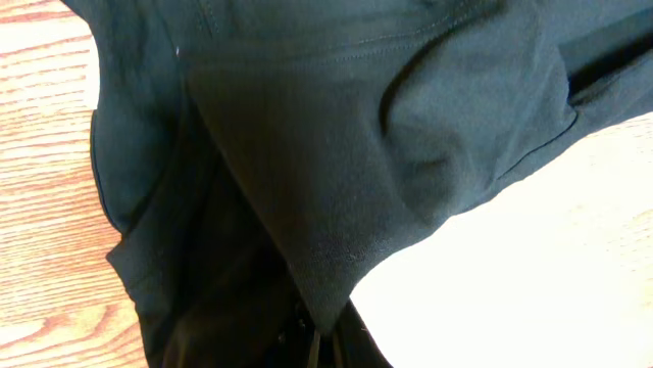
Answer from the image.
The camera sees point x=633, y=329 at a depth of 28.0 centimeters.
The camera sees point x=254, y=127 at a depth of 16.7 centimeters.
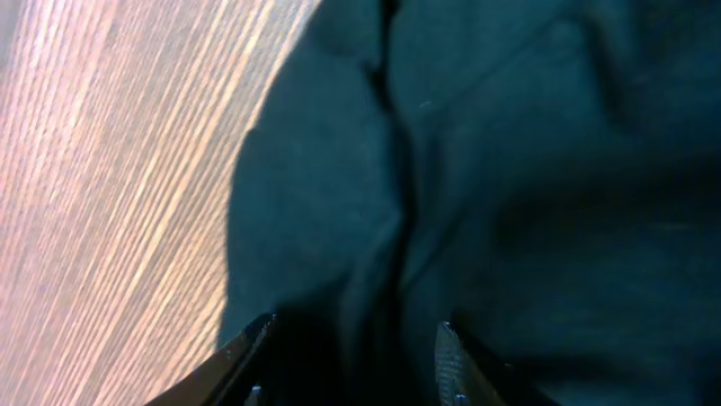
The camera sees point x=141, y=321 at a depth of 17.5 centimeters.
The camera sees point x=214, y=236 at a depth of 15.2 centimeters.
